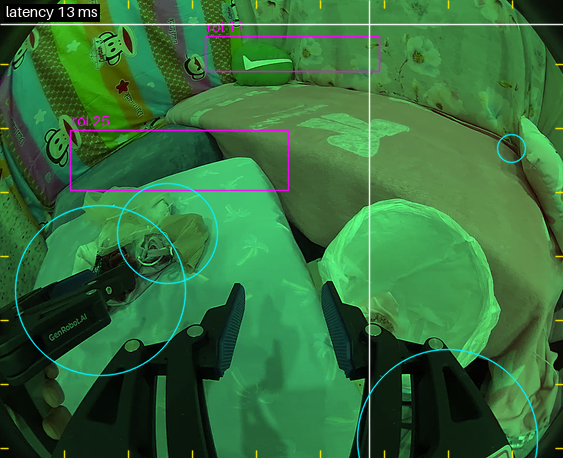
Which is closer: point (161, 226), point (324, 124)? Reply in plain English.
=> That would be point (161, 226).
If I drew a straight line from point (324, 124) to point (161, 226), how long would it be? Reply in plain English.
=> About 43.0 centimetres, straight-line.
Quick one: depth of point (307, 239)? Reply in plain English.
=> I'd estimate 55.1 centimetres.
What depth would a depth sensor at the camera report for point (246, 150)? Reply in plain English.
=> The camera is 56.2 centimetres from point (246, 150).
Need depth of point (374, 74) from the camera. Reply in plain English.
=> 70.0 centimetres or so.
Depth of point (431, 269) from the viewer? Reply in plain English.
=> The camera is 32.1 centimetres from point (431, 269).
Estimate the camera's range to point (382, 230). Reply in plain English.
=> I'd say 32.6 centimetres.
